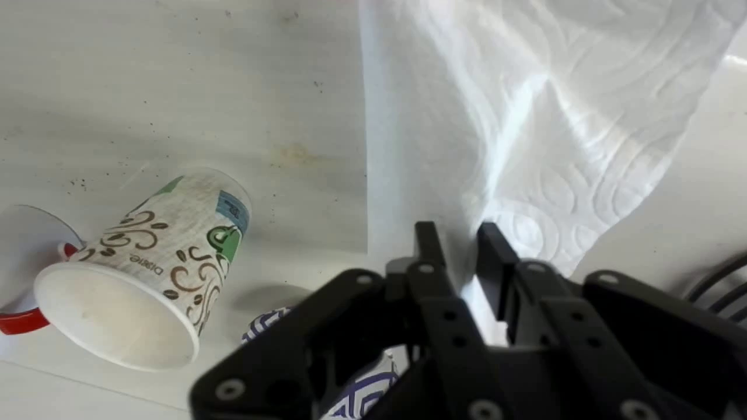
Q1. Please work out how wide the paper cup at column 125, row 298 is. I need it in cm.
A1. 7.8 centimetres.

